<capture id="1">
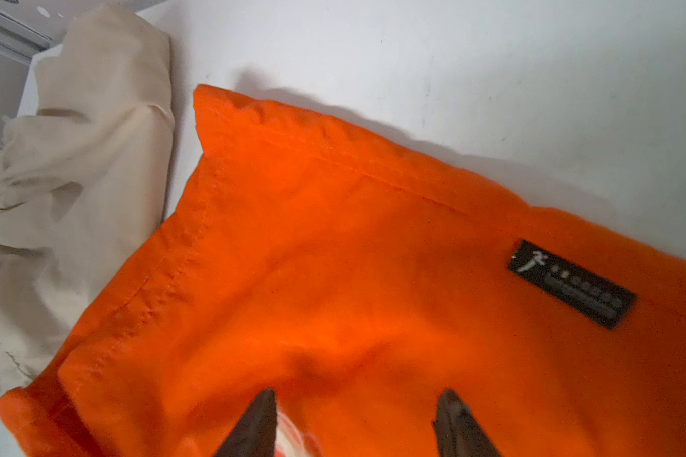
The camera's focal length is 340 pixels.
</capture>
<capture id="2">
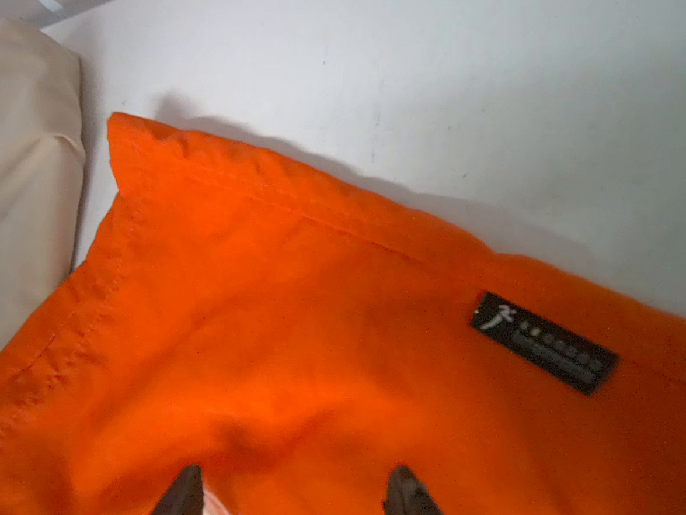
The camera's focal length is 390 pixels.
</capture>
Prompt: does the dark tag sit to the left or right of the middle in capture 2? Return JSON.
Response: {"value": "right"}

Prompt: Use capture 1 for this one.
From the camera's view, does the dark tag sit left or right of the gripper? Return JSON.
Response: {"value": "right"}

